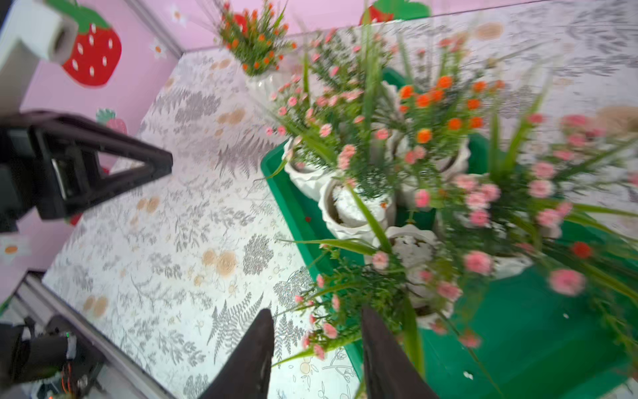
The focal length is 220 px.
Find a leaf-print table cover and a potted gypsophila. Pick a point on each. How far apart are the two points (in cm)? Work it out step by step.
Leaf-print table cover: pixel (171, 263), depth: about 42.0 cm
Potted gypsophila: pixel (251, 34), depth: about 35.4 cm
Offset across the image: about 39.6 cm
Depth offset = 42.0 - 35.4 = 6.6 cm
Distance = sqrt(offset across the image^2 + depth offset^2) = sqrt(39.6^2 + 6.6^2) = 40.1 cm
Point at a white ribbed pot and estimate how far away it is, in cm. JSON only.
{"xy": [309, 179], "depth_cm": 28.8}
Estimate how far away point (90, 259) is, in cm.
50.5
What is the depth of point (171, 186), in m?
0.51
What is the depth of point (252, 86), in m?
0.42
